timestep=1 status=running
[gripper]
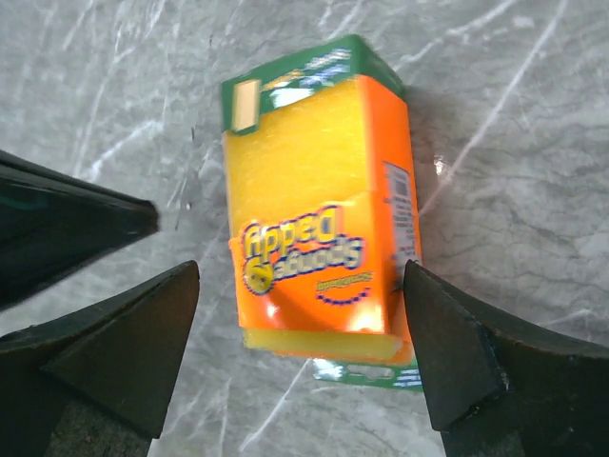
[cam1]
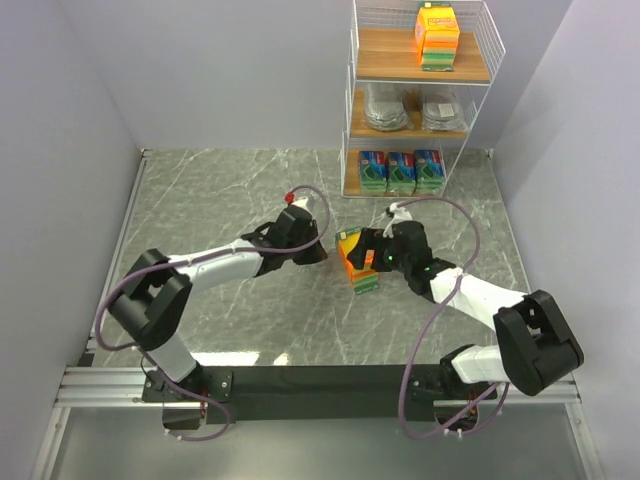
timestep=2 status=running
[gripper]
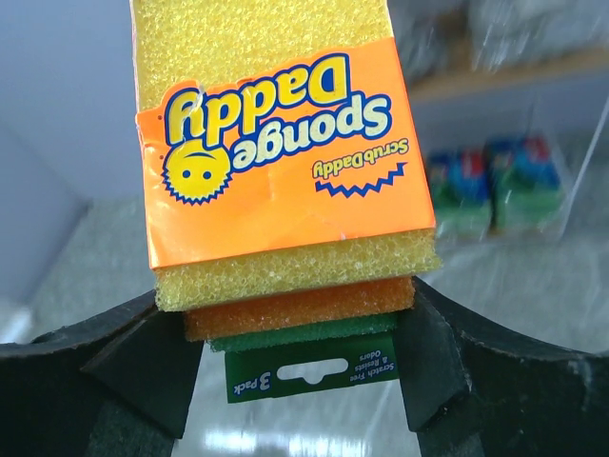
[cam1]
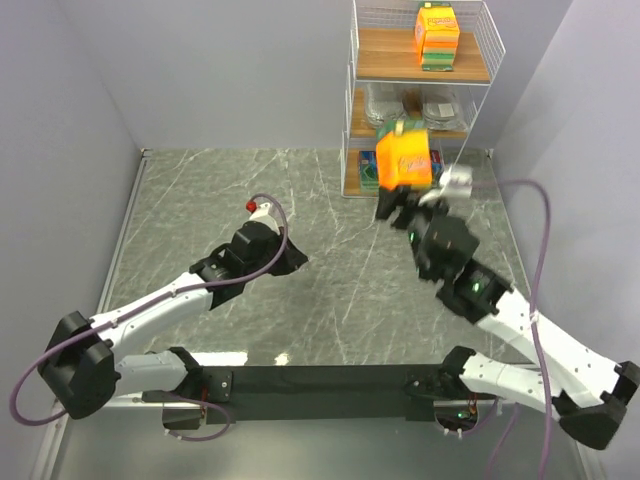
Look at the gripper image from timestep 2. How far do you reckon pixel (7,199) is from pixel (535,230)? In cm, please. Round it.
Around 95 cm, point to point.

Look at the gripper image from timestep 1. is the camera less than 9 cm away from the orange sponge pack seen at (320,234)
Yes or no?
No.

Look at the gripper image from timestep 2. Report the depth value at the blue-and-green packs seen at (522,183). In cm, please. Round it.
47 cm, roughly.

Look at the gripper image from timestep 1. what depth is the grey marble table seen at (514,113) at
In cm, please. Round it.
The grey marble table seen at (514,113) sits about 17 cm away.

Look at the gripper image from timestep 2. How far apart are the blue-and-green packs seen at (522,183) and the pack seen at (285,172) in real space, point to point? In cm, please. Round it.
About 46 cm apart.

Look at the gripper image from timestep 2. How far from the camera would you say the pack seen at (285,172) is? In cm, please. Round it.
Maybe 10 cm.

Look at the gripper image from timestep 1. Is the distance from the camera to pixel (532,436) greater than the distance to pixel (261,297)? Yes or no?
No.

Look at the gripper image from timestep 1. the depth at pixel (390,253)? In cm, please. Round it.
Around 14 cm.

